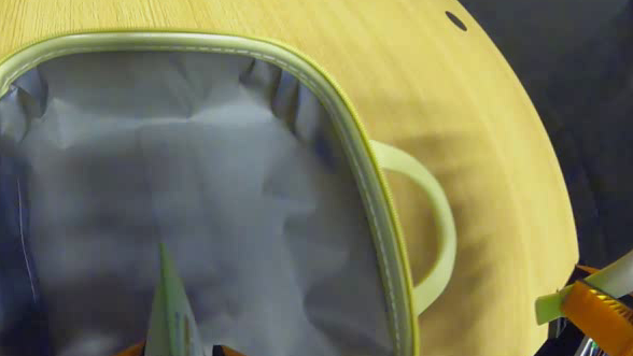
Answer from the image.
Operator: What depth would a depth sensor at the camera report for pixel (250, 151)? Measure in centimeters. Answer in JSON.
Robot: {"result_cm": 24.6}
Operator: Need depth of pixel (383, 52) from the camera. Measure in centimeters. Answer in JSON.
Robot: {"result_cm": 43.0}
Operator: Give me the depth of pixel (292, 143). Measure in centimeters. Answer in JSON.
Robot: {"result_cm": 25.8}
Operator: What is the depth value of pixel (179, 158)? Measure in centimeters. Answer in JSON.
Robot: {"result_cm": 22.1}
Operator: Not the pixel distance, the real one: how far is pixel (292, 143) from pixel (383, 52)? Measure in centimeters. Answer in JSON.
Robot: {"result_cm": 26.1}
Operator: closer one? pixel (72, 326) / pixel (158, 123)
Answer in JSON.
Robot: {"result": "pixel (72, 326)"}
